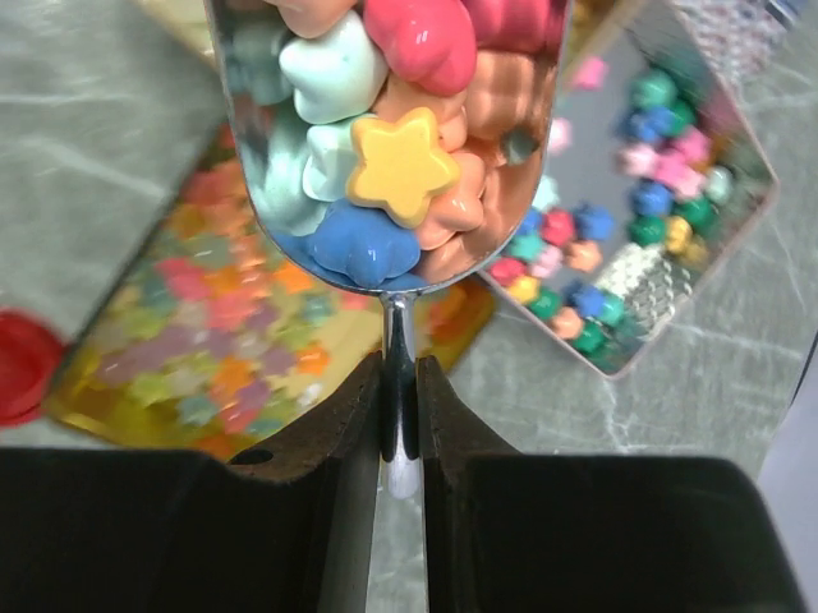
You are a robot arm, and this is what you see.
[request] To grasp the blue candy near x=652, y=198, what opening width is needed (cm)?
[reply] 2.7
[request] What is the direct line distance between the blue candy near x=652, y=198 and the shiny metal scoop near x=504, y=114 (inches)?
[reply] 10.7
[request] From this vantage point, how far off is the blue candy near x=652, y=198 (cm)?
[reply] 33.6
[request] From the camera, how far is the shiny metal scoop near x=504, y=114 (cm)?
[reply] 10.6
